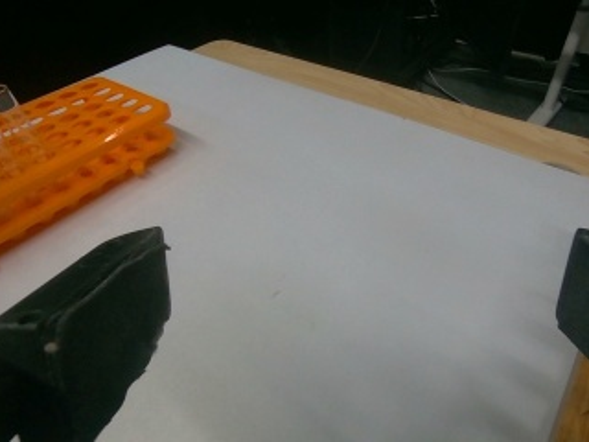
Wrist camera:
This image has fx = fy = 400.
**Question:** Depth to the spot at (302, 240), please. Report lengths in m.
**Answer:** That's 0.295 metres.

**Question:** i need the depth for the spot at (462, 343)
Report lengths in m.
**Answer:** The depth is 0.223 metres.

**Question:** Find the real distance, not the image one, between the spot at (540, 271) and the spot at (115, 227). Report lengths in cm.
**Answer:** They're about 31.3 centimetres apart.

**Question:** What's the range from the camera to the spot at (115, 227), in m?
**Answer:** About 0.326 metres.

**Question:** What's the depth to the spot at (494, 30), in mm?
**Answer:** Depth: 1526 millimetres.

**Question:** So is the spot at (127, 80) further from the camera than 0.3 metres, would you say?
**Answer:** yes

